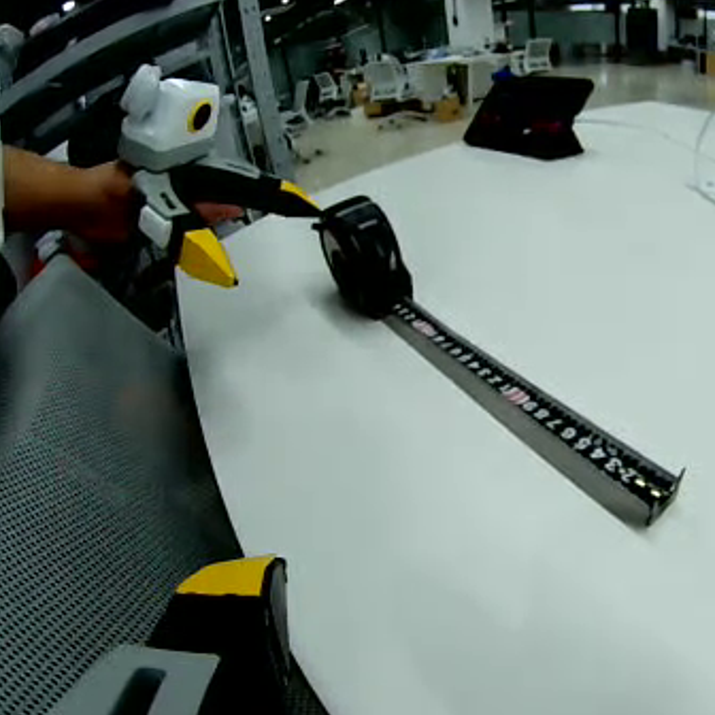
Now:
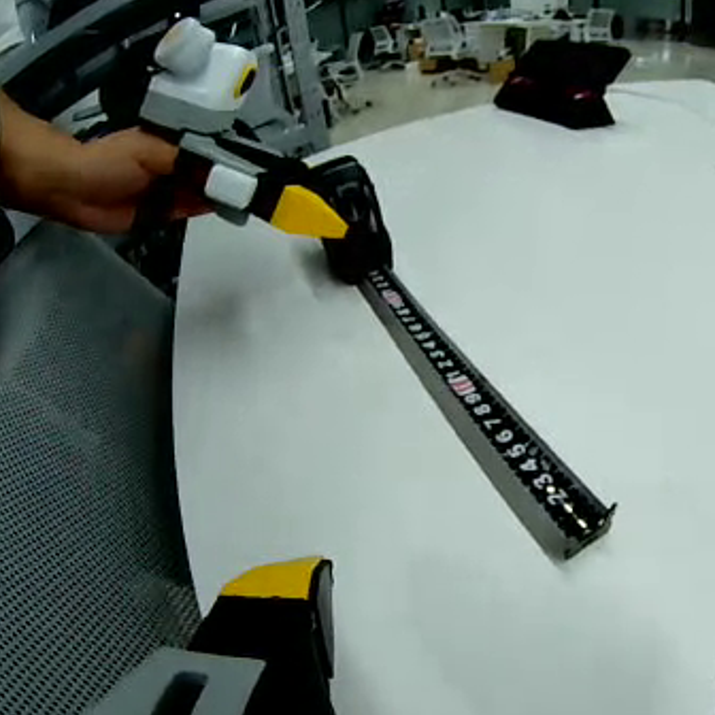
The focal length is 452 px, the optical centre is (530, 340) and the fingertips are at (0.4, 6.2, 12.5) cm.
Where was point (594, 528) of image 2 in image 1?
[667, 494]
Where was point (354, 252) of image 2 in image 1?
[376, 288]
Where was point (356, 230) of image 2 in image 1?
[381, 267]
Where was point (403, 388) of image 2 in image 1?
[454, 406]
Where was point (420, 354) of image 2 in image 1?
[467, 374]
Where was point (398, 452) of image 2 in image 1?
[464, 462]
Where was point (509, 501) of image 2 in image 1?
[582, 485]
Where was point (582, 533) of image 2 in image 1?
[658, 499]
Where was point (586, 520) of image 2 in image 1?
[658, 489]
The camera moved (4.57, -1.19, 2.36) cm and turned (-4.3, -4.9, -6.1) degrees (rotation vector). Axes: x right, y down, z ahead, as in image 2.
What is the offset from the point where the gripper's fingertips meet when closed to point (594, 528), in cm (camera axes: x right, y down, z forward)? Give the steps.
Match in image 1: (667, 494)
Lens distortion: large, but it mostly cancels out here
Without the rotation = (667, 494) rotated by (4.3, 4.9, 6.1) degrees = (691, 476)
Disparity in x = 691 − 594 = 97 px
Pixels from centre = 691 − 530 = 161 px
Depth = (focal length × move right − pixels from centre × move ahead) ÷ disparity = (452 × 4.57 − 161 × 2.36) ÷ 97 = (2065.64 − 379.96) ÷ 97 = 1685.68 ÷ 97 = 17.4 cm
Right of the camera ≈ 2.7 cm
Down from the camera ≈ 7.8 cm
From the fingertips = (right, down, depth) − fingertips = (2.7, 7.8, 17.4) − (0.4, 6.2, 12.5) = (2.3, 1.6, 4.9) cm
Would closing now pinch that exact spot? no
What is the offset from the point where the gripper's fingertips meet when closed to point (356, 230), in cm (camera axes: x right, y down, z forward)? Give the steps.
Match in image 1: (381, 267)
Lens distortion: too large to triangulate
Depth by eye ≈ 30.0 cm
Right of the camera ≈ -12.5 cm
Down from the camera ≈ -7.9 cm
From the fingertips = (right, down, depth) − fingertips = (-12.5, -7.9, 30.0) − (0.4, 6.2, 12.5) = (-12.9, -14.1, 17.5) cm
Would closing now pinch that exact spot? no
